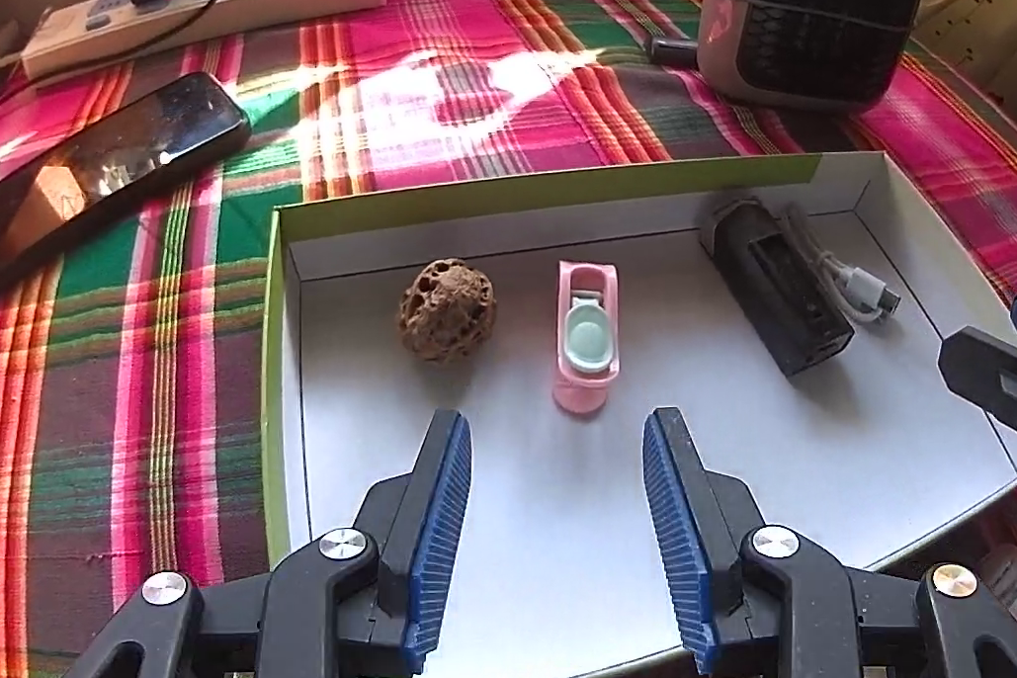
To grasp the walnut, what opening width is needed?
27mm
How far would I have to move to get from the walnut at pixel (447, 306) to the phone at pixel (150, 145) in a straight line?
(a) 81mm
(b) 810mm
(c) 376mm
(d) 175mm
(d) 175mm
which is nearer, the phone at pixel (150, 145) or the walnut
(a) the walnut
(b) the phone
(a) the walnut
